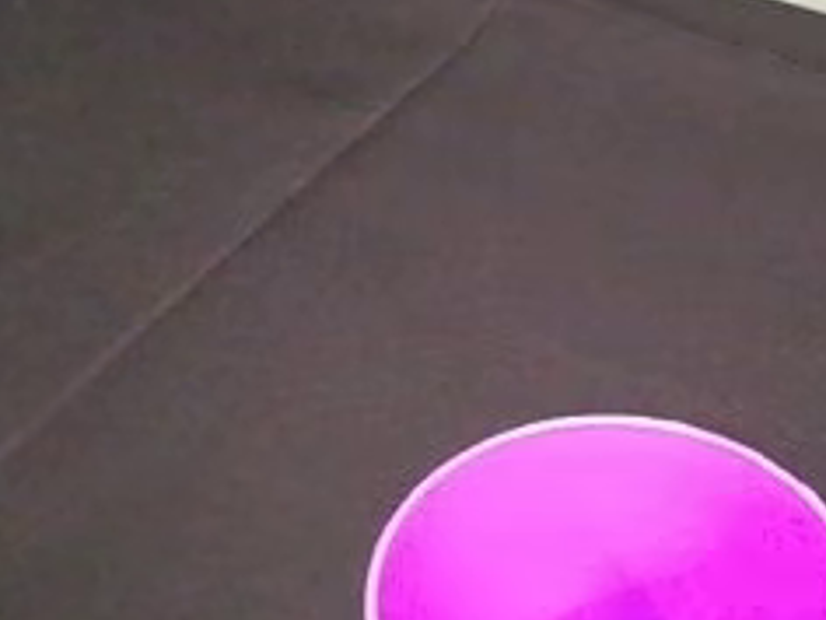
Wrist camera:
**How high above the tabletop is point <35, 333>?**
0.0 centimeters.

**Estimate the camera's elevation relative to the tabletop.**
22.2 centimeters.

